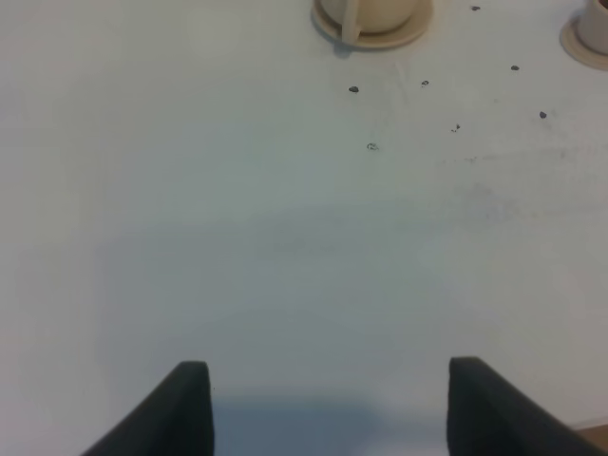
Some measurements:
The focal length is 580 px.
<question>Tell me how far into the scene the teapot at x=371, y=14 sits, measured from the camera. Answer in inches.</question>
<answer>18.3 inches.</answer>
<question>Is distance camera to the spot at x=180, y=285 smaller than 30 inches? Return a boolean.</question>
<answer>True</answer>
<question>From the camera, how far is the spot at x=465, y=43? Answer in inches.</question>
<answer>19.9 inches.</answer>
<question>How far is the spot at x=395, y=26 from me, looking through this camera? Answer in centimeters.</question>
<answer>48.4 centimeters.</answer>
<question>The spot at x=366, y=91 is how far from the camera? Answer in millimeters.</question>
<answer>469 millimeters.</answer>
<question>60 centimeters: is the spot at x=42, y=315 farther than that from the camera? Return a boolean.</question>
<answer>False</answer>
